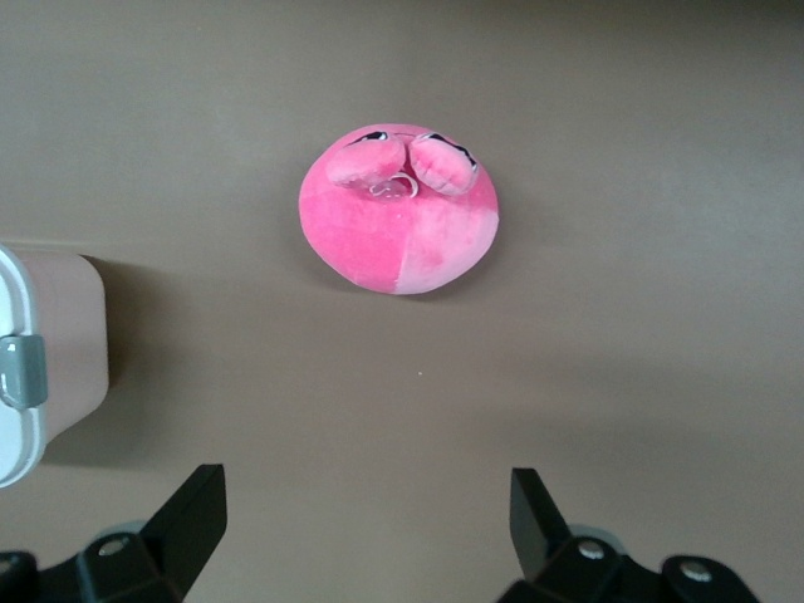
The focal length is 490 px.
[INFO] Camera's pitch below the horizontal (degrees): 81°
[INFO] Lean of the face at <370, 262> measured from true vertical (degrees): 57°
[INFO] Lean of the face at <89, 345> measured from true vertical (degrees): 9°
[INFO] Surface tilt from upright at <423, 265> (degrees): 47°
